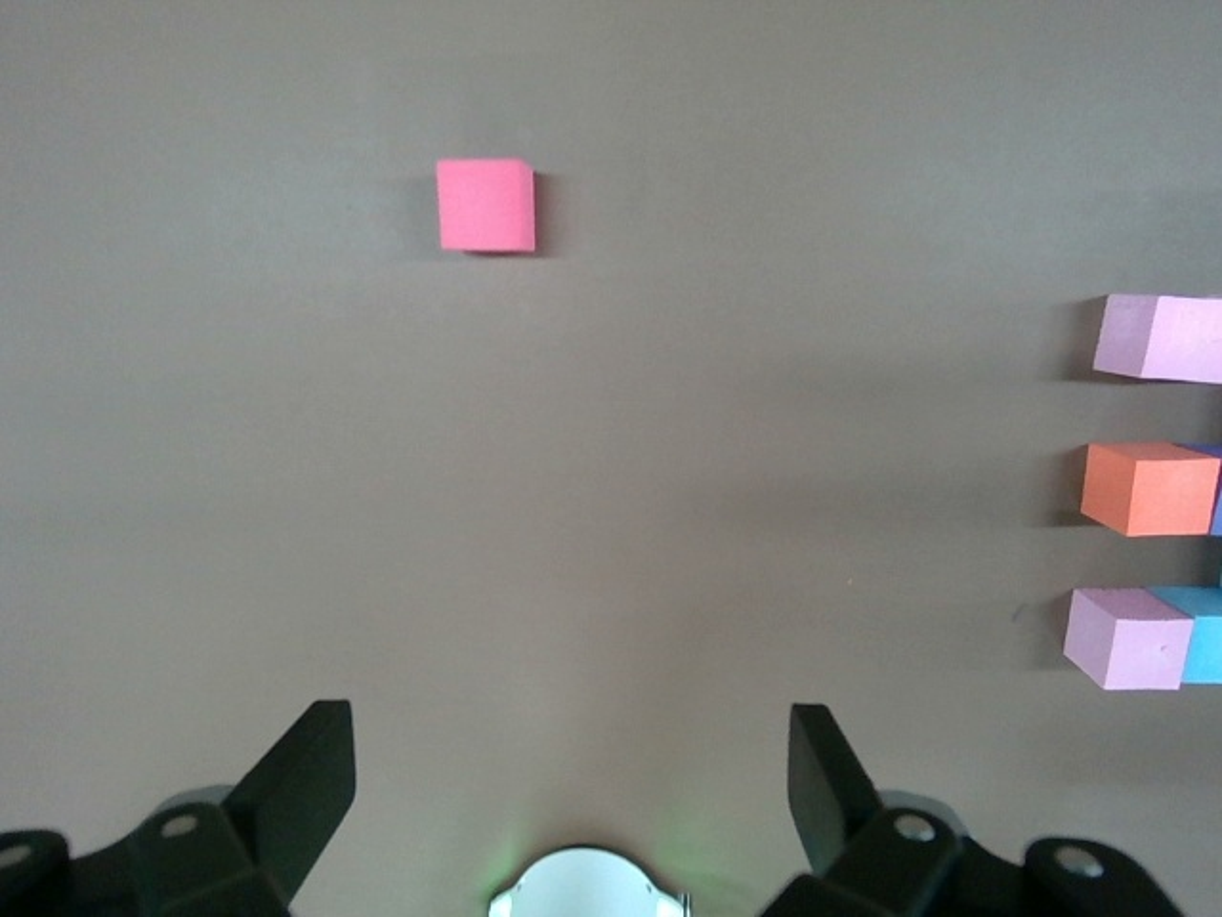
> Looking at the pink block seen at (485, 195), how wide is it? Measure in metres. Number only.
0.066
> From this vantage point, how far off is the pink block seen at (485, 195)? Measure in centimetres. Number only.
51.7
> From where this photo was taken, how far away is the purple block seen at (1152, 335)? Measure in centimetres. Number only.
52.6
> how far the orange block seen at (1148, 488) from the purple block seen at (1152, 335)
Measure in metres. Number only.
0.115
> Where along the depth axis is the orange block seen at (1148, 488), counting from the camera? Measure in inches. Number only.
21.8
